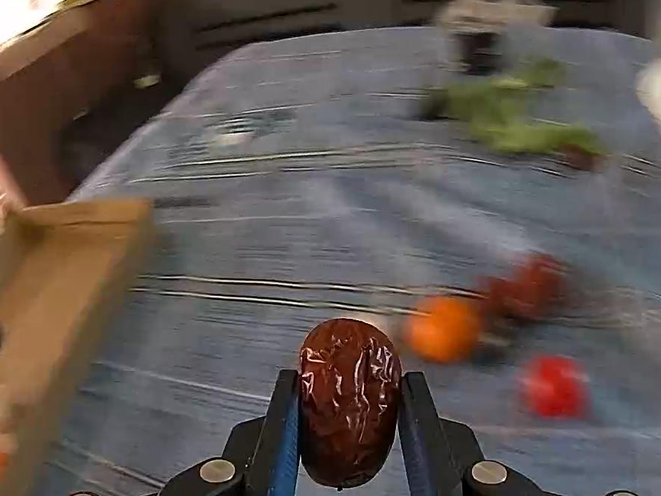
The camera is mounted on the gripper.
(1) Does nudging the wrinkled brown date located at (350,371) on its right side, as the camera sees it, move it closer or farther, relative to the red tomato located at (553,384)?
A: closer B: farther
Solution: B
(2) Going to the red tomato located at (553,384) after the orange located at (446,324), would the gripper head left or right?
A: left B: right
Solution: B
